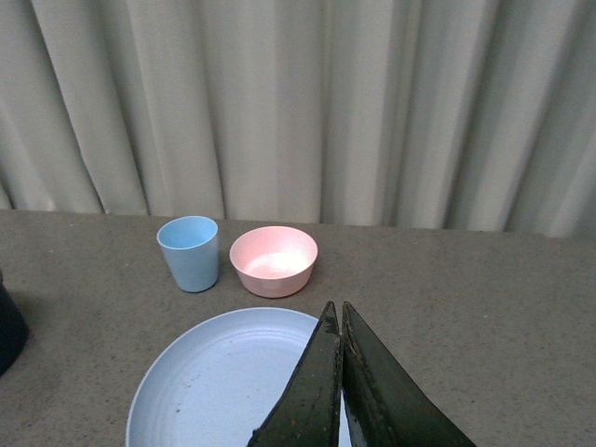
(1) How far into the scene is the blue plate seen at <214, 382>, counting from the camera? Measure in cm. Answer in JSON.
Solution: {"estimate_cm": 37.7}
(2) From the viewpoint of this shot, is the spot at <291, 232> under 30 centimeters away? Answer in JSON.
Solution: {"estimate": false}
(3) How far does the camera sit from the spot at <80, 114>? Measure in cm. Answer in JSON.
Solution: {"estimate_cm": 55.7}
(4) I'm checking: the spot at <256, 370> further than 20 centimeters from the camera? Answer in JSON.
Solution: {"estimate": true}
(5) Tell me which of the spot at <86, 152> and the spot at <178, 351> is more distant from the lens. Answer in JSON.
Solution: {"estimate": "spot at <86, 152>"}
